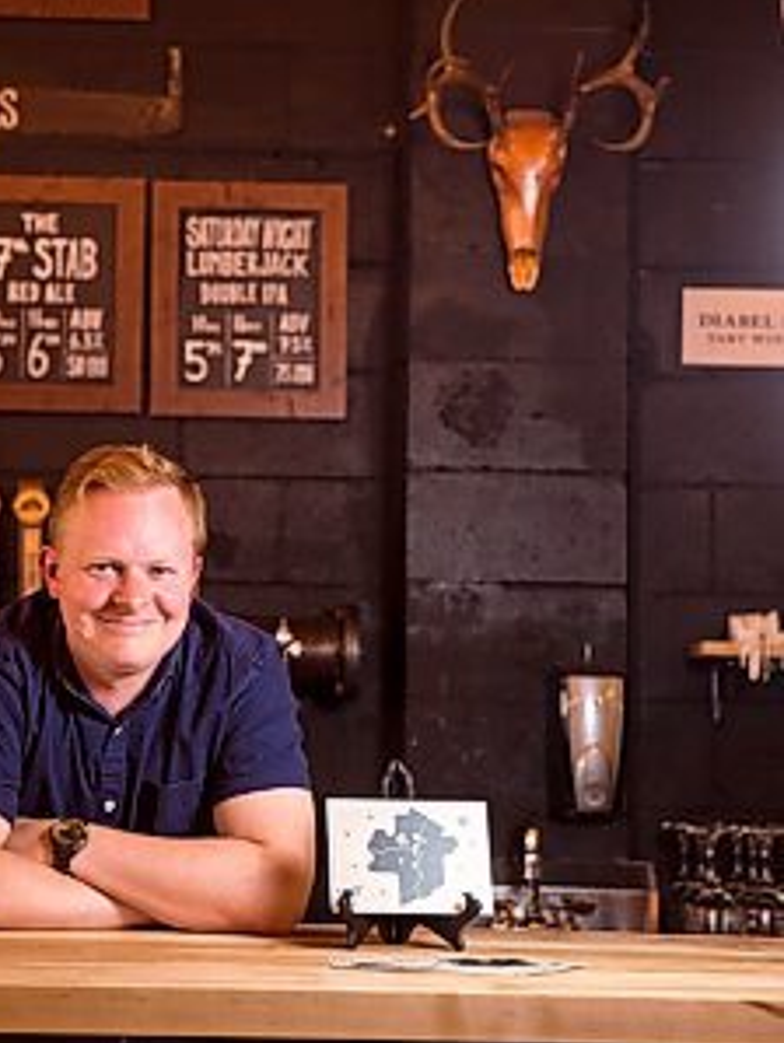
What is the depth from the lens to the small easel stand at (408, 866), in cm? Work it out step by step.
Edge pixels: (398, 759), (398, 945)
Physical span across the view ≈ 21.4 cm
Apparent span = 945 − 759 = 186 px
Focal length ≈ 2650 px
Distance = focal length × physical span ÷ apparent span = 2650 × 21.4 ÷ 186 = 304.9 cm
